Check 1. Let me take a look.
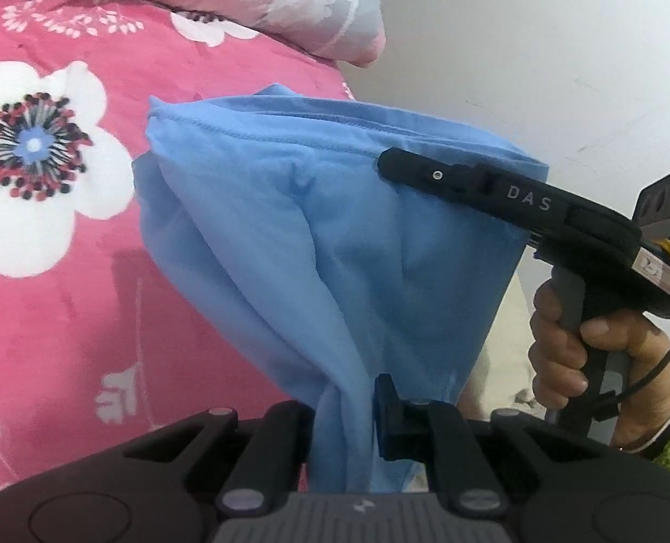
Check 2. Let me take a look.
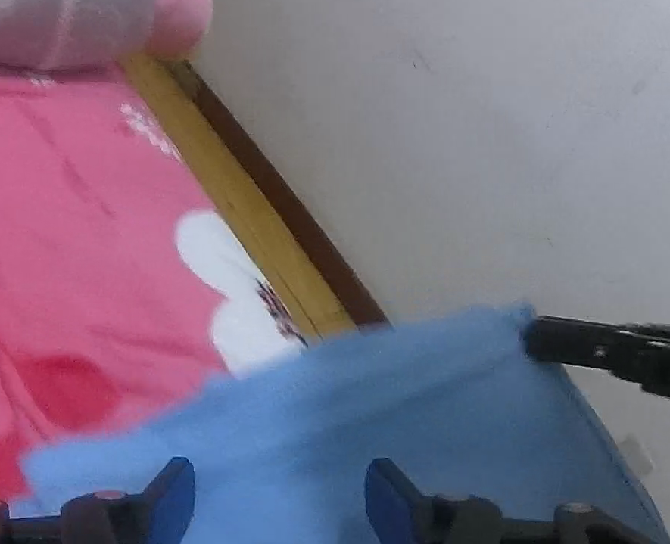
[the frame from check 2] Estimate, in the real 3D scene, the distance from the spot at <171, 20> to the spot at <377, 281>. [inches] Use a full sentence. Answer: The straight-line distance between the spot at <171, 20> and the spot at <377, 281> is 28.9 inches.
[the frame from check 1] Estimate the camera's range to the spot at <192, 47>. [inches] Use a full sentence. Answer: Seen from the camera, the spot at <192, 47> lies at a depth of 18.5 inches.
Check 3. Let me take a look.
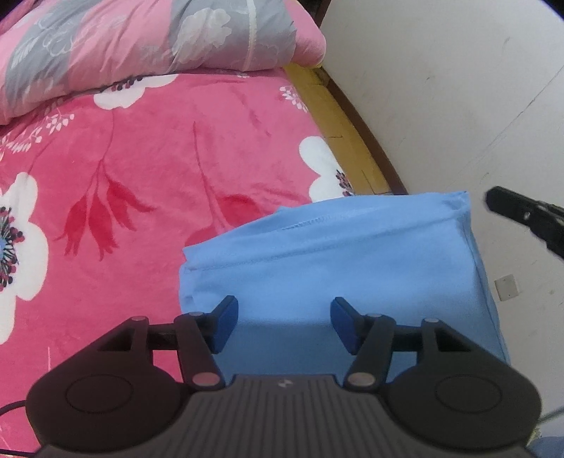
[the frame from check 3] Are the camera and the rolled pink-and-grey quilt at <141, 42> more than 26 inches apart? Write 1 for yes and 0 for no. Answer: 0
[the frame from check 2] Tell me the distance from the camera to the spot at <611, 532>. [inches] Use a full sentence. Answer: The spot at <611, 532> has a depth from the camera of 3.1 inches.
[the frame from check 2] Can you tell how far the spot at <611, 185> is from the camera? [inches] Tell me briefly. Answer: The depth at the spot at <611, 185> is 31.8 inches.
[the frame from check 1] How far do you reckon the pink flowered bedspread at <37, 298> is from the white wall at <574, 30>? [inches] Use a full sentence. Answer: Measured in 3D, the distance from the pink flowered bedspread at <37, 298> to the white wall at <574, 30> is 54.3 inches.
